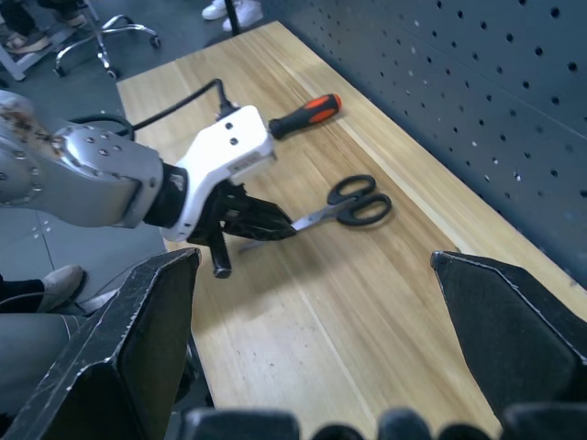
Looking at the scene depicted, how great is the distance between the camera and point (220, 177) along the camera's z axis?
0.840ft

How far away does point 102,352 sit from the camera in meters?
0.06

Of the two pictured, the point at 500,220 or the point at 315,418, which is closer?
the point at 315,418

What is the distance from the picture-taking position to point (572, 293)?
0.27m

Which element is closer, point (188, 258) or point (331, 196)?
point (188, 258)

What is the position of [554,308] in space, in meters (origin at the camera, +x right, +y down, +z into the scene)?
(0.049, 0.016, 0.066)

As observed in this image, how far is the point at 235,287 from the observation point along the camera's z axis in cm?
32.0

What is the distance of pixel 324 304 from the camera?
0.30m

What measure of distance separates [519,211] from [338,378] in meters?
0.21

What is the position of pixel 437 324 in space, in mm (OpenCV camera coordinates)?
(114, 80, 276)

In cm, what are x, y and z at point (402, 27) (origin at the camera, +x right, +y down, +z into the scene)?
(11.3, -19.1, 35.7)

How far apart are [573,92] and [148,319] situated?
282 mm

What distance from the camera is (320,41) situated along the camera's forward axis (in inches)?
20.94

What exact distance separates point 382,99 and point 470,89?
0.454 ft

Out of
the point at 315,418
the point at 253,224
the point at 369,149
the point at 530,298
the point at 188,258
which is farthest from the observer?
the point at 369,149

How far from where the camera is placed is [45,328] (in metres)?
0.36

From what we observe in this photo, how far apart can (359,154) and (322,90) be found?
5.09 inches

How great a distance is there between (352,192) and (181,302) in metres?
0.28

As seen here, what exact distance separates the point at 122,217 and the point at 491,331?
24.4 cm

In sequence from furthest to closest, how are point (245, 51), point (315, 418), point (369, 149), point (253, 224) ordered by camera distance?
point (245, 51)
point (369, 149)
point (253, 224)
point (315, 418)

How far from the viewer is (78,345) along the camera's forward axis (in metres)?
0.06

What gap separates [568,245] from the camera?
287 millimetres

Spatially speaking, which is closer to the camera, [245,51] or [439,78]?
[439,78]
